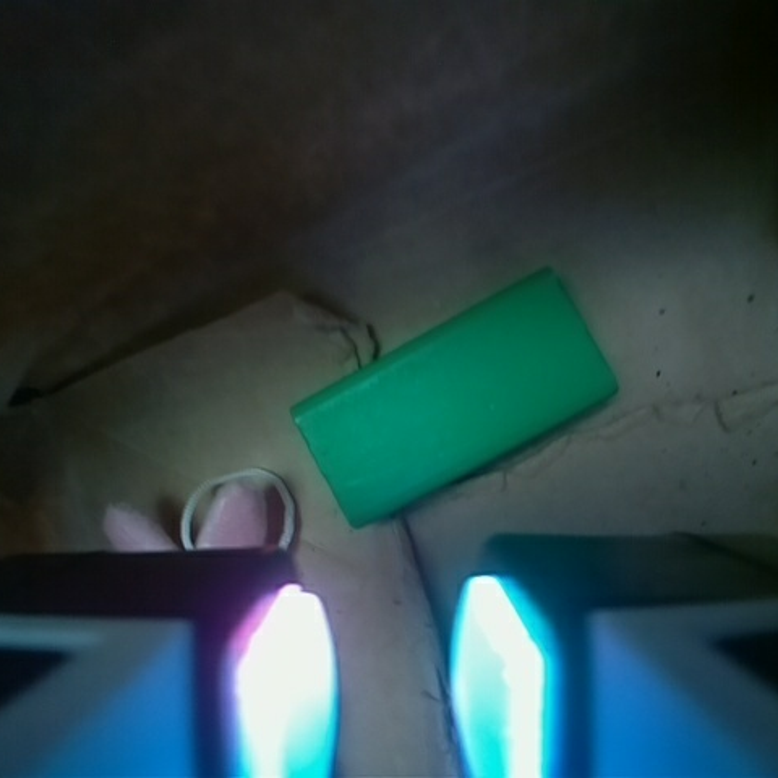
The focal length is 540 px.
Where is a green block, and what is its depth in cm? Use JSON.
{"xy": [491, 380], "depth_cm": 10.6}
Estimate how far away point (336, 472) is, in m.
0.112
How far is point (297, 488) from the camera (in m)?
0.129
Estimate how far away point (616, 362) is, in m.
0.112
